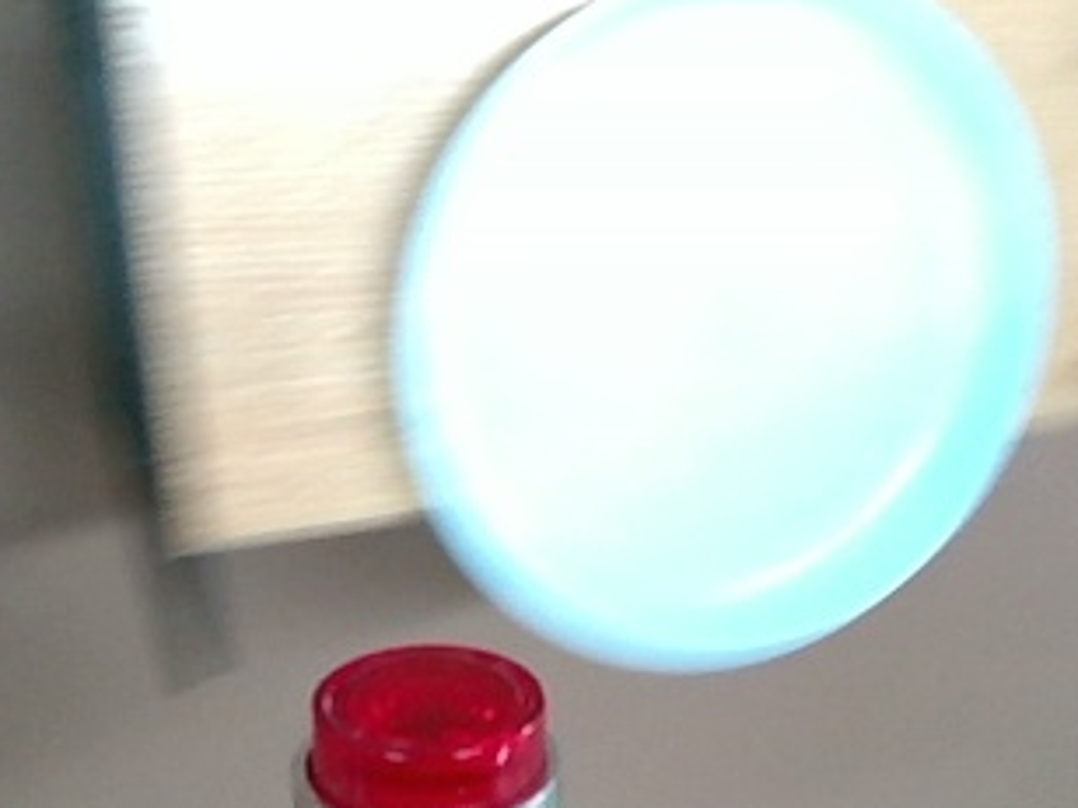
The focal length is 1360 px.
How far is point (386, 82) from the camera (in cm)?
31.6
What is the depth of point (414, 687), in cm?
13.8
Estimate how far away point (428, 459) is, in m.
0.33
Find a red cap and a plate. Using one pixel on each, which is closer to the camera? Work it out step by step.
Red cap: pixel (425, 729), depth ≈ 13.1 cm
Plate: pixel (729, 267), depth ≈ 35.3 cm
Comparison: 13.1 < 35.3
Closer: red cap
